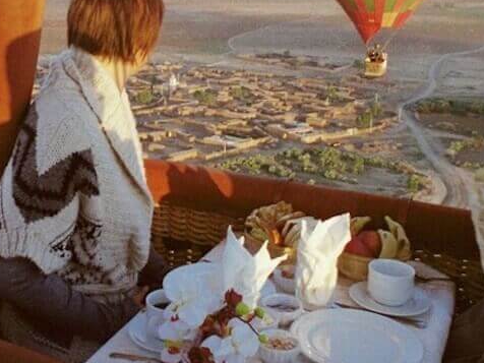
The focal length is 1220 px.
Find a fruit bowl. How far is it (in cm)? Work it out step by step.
Location: (372, 245)
Opposite edges: (339, 265), (403, 228)
Apparent span = √((403 − 339)² + (265 − 228)²) = 74 px
Actual span ≈ 16.4 cm
Distance = focal length × actual span ÷ apparent span = 1220 × 16.4 ÷ 74 = 270.4 cm
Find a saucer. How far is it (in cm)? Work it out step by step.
Location: (391, 311)
Opposite edges: (350, 295), (430, 307)
Apparent span = √((430 − 350)² + (307 − 295)²) = 81 px
Actual span ≈ 16.6 cm
Distance = focal length × actual span ÷ apparent span = 1220 × 16.6 ÷ 81 = 250.0 cm
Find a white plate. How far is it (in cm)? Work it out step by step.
Location: (358, 343)
Opposite edges: (291, 328), (422, 356)
Apparent span = √((422 − 291)² + (356 − 328)²) = 134 px
Actual span ≈ 25.4 cm
Distance = focal length × actual span ÷ apparent span = 1220 × 25.4 ÷ 134 = 231.3 cm
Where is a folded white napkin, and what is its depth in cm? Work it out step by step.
Location: (319, 259)
Opposite edges: (308, 308), (331, 217)
Apparent span = √((331 − 308)² + (308 − 217)²) = 94 px
Actual span ≈ 19.1 cm
Distance = focal length × actual span ÷ apparent span = 1220 × 19.1 ÷ 94 = 247.9 cm
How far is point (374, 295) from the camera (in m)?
2.502
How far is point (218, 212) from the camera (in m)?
2.985
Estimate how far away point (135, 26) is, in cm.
251.3
